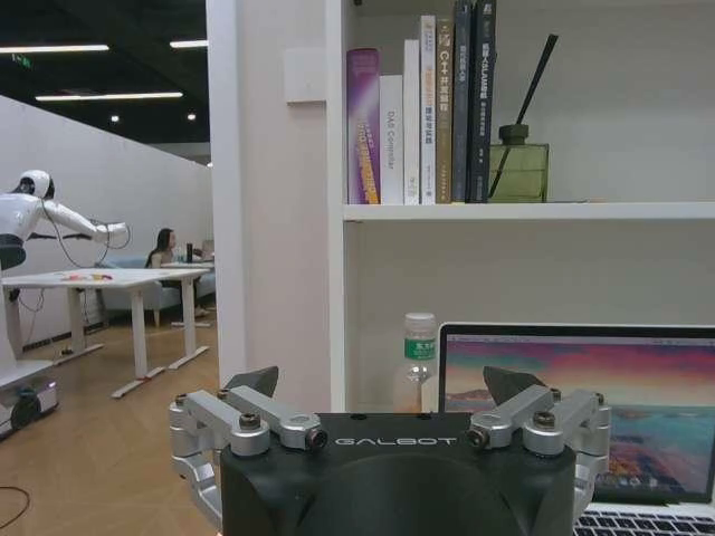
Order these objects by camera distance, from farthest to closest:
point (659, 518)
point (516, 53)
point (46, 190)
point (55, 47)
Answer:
point (55, 47) > point (46, 190) > point (516, 53) > point (659, 518)

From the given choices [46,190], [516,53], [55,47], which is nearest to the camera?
[516,53]

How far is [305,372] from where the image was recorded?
827mm

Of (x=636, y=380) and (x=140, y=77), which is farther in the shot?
(x=140, y=77)

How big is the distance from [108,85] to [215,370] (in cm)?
436.7

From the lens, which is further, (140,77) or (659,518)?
(140,77)

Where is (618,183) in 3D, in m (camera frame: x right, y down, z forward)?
(0.439, -0.153, 0.740)

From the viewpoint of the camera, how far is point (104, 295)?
4.738 meters

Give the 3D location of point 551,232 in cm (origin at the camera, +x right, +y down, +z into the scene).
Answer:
(33.1, -7.1, 75.7)

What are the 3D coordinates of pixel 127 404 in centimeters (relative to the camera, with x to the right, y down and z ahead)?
(-143.1, 81.0, 269.8)

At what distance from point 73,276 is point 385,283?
3.235 metres

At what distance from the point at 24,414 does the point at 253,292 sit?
2.340 metres

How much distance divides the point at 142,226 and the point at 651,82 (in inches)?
215.02

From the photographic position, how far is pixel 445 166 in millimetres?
574

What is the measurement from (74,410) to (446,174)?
114.59 inches

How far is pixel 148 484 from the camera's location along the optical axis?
1868 millimetres

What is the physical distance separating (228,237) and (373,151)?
351 millimetres

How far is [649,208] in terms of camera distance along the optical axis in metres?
0.504

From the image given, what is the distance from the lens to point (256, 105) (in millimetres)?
782

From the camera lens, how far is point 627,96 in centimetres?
72.4

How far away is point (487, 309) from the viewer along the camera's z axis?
77.7 cm

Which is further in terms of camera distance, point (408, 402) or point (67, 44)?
point (67, 44)

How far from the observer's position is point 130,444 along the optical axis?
7.247ft
